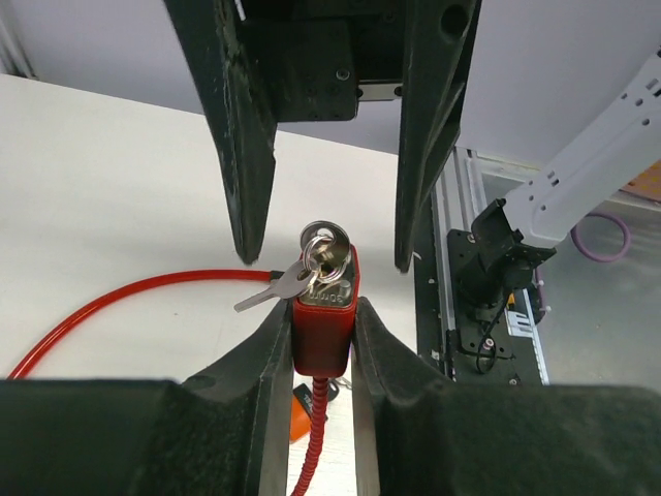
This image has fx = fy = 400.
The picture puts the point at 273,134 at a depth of 18 centimetres.
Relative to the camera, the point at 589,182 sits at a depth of 37 centimetres.
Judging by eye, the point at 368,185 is 65 centimetres from the camera.
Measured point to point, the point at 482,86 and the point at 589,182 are 36 centimetres apart.
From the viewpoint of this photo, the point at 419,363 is 9 centimetres away.
